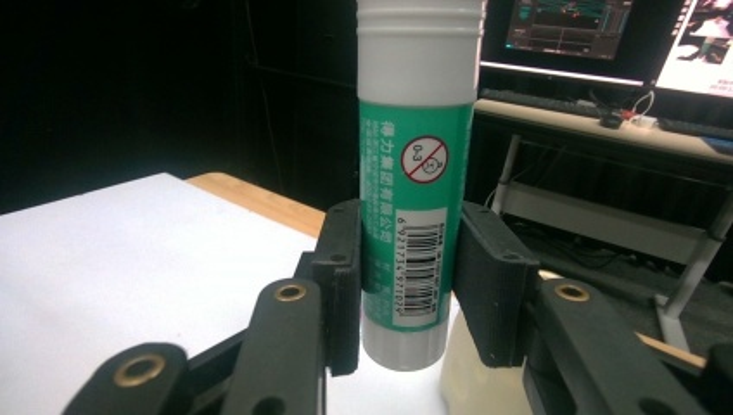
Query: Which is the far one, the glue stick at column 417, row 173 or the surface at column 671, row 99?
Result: In terms of distance to the camera, between the glue stick at column 417, row 173 and the surface at column 671, row 99 the larger belongs to the surface at column 671, row 99.
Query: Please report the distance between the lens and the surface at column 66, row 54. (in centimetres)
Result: The distance from the camera to the surface at column 66, row 54 is 92 cm.
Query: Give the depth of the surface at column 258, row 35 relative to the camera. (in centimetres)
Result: The surface at column 258, row 35 has a depth from the camera of 126 cm.
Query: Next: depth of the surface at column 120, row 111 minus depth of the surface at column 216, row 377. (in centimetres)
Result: From the camera, the surface at column 120, row 111 is more distant than the surface at column 216, row 377 by 101 cm.
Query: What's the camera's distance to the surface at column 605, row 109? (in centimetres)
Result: From where the picture was taken, the surface at column 605, row 109 is about 132 cm away.
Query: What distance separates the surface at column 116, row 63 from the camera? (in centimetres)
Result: In this image, the depth of the surface at column 116, row 63 is roughly 103 cm.
